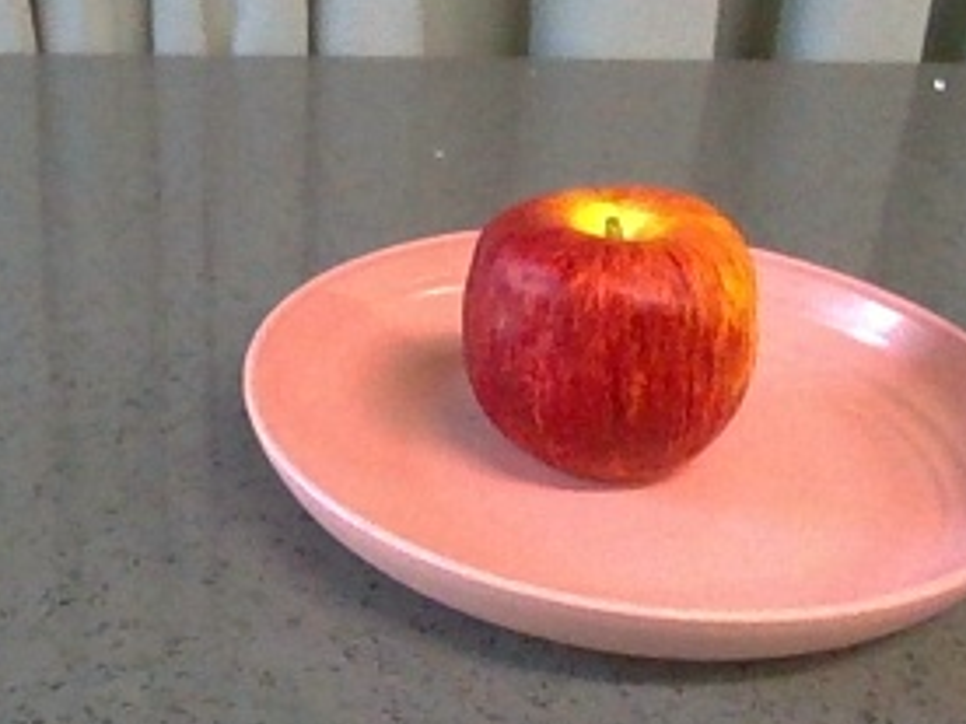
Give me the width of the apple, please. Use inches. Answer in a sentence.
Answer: Measured across, the apple comes to 2.7 inches.
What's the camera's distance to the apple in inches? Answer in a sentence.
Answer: The distance between the lens and the apple is 12.2 inches.
